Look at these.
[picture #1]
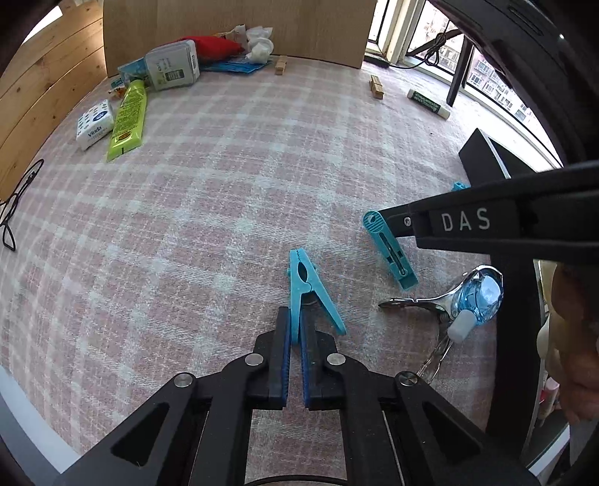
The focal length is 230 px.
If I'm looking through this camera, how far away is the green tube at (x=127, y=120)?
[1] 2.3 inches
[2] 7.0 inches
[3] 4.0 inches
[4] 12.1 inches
2

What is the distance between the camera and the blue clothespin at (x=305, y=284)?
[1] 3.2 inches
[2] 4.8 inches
2

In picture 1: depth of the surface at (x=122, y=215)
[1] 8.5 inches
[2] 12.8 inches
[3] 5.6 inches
3

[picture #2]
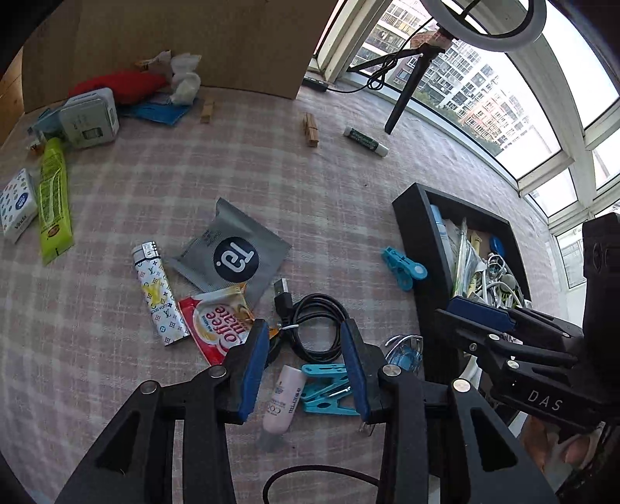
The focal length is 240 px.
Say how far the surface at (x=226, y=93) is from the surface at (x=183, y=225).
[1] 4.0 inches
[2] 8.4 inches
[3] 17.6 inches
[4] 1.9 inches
2

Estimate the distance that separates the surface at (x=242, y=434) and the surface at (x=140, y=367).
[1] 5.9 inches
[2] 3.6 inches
2

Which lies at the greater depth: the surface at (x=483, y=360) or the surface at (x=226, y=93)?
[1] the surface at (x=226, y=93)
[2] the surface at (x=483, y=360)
1

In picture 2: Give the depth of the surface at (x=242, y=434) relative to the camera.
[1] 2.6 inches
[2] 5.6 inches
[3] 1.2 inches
2

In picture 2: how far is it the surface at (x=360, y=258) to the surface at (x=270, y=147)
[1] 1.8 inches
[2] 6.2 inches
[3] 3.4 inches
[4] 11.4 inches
2

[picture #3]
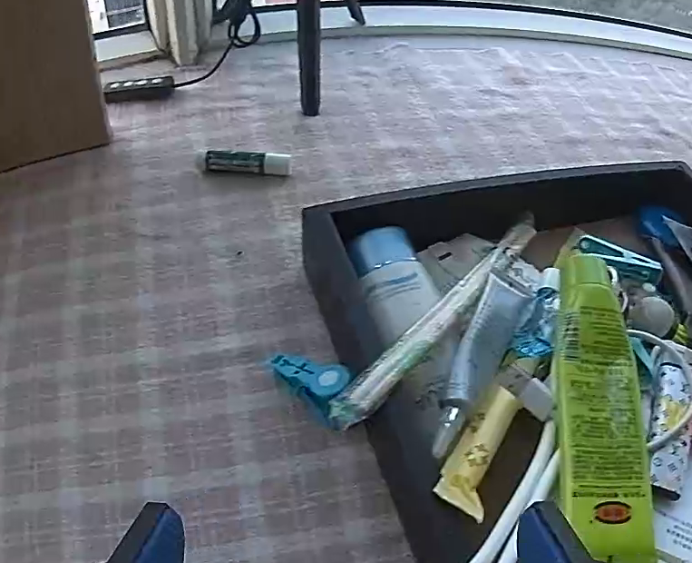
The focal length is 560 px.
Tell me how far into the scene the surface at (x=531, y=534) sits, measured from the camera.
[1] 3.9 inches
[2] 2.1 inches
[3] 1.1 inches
1

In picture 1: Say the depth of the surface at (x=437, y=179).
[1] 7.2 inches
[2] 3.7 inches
1

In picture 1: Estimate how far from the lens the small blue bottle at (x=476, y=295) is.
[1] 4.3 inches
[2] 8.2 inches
1

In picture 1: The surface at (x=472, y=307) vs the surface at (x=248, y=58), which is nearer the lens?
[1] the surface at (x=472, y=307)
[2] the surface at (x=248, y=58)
1

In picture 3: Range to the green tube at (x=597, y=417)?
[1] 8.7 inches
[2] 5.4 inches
1

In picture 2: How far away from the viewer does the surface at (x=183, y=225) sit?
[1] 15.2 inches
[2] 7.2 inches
2

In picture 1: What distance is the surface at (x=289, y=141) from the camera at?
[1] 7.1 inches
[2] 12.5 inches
1

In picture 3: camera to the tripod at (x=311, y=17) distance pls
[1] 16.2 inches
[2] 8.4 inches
1

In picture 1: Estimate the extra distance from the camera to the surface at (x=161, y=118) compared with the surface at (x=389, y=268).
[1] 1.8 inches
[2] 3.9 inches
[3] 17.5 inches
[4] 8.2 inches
1

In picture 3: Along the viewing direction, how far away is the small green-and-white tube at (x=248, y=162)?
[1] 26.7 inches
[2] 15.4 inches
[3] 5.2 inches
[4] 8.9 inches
2

